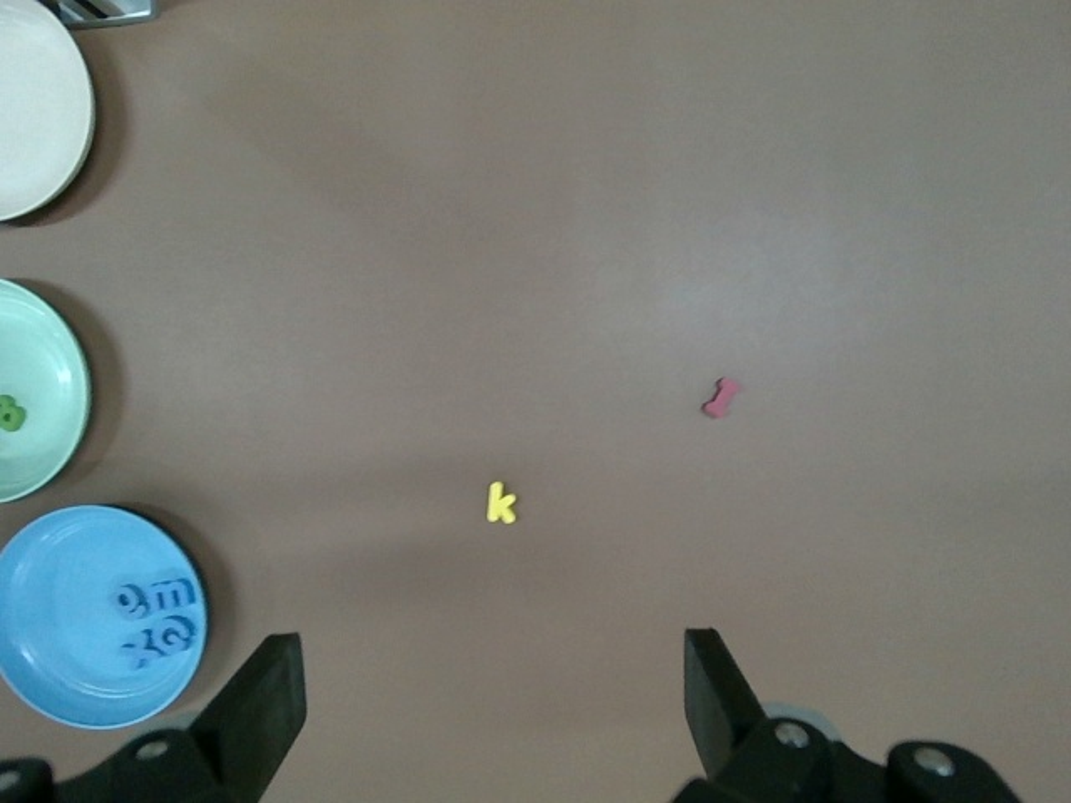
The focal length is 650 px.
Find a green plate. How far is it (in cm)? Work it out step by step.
Position in the image: (42, 363)
Endpoints: (45, 303), (45, 484)
Size in the image = 484 - 303 = 181 px
Actual size ≈ 15.9 cm
Distance from the camera = focal length × actual size / size in the image = 650 × 15.9 / 181 = 57.1 cm
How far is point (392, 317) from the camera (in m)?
0.557
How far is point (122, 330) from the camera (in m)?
0.575
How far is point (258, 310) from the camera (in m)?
0.565
